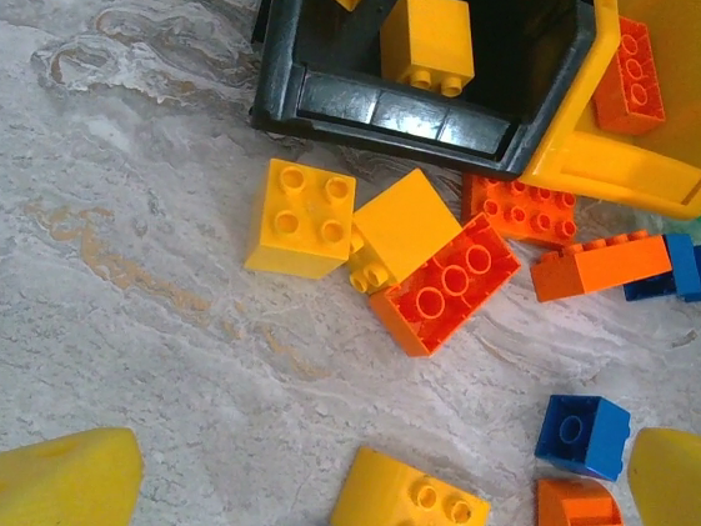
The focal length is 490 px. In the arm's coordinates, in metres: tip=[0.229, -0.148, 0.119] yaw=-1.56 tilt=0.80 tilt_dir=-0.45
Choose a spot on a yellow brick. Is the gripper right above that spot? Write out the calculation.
Yellow brick: at (400, 511)
Going straight down, the gripper lands at: (269, 426)
Error right in the image ≈ 0.047 m
Error up in the image ≈ -0.031 m
Image right, in the arm's axes = (cos(yaw), sin(yaw)) = (cos(-1.56), sin(-1.56)) = (0.011, -1.000)
Image up, in the arm's axes = (-sin(yaw), cos(yaw)) = (1.000, 0.011)
Move = error right × image right + error up × image up = 0.047 × (0.011, -1.000) + (-0.031) × (1.000, 0.011) = (-0.030, -0.047) m
Target = tip + move = (0.229, -0.148) + (-0.030, -0.047) = (0.199, -0.195) m
Distance to move = √((-0.030)² + (-0.047)²) = 0.056 m
Lined up (within 0.02 m)? 0.056 ≥ 0.02, so no
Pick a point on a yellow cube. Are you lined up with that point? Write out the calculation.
Yellow cube: at (425, 39)
Going straight down, the gripper lands at: (269, 426)
Error right in the image ≈ 0.050 m
Error up in the image ≈ 0.160 m
Image right, in the arm's axes = (cos(yaw), sin(yaw)) = (cos(-1.56), sin(-1.56)) = (0.011, -1.000)
Image up, in the arm's axes = (-sin(yaw), cos(yaw)) = (1.000, 0.011)
Move = error right × image right + error up × image up = 0.050 × (0.011, -1.000) + 0.160 × (1.000, 0.011) = (0.161, -0.048) m
Target = tip + move = (0.229, -0.148) + (0.161, -0.048) = (0.390, -0.196) m
Distance to move = √(0.161² + (-0.048)²) = 0.168 m
Lined up (within 0.02 m)? 0.168 ≥ 0.02, so no
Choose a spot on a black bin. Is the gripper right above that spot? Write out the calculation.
Black bin: at (323, 90)
Going straight down, the gripper lands at: (269, 426)
Error right in the image ≈ 0.003 m
Error up in the image ≈ 0.120 m
Image right, in the arm's axes = (cos(yaw), sin(yaw)) = (cos(-1.56), sin(-1.56)) = (0.011, -1.000)
Image up, in the arm's axes = (-sin(yaw), cos(yaw)) = (1.000, 0.011)
Move = error right × image right + error up × image up = 0.003 × (0.011, -1.000) + 0.120 × (1.000, 0.011) = (0.120, -0.002) m
Target = tip + move = (0.229, -0.148) + (0.120, -0.002) = (0.349, -0.150) m
Distance to move = √(0.120² + (-0.002)²) = 0.120 m
Lined up (within 0.02 m)? 0.120 ≥ 0.02, so no
